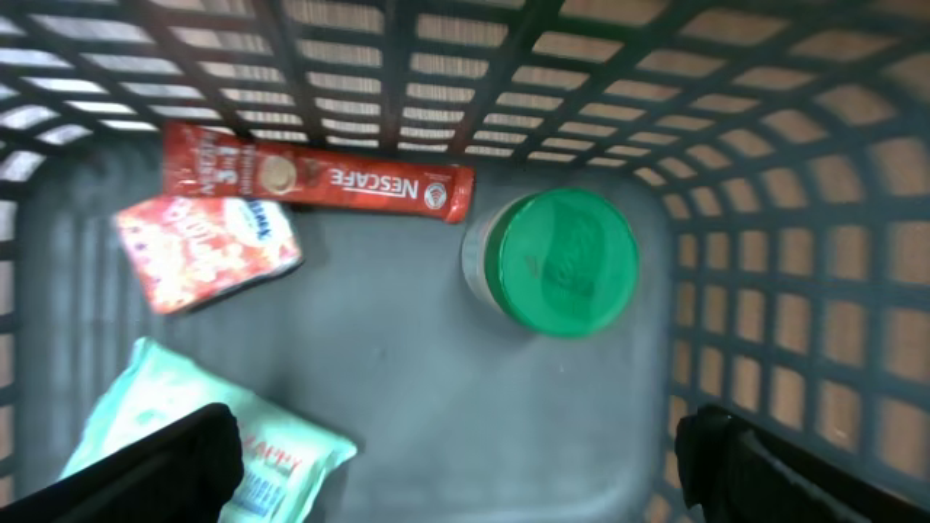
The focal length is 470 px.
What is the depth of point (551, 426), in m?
0.295
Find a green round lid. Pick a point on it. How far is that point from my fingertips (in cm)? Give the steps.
Where the fingertips would meet: pixel (461, 429), depth ≈ 9.5 cm
Green round lid: pixel (560, 259), depth ≈ 20.4 cm
Ahead = object depth − fingertip depth = 20.4 − 9.5 = 10.9 cm
Right of the fingertips ≈ 4.2 cm
Down from the fingertips ≈ -3.5 cm
Distance = √(ahead² + right² + down²) = √(10.9² + 4.2² + (-3.5)²) = 12.2 cm
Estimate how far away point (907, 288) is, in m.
0.171
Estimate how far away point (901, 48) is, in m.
0.135
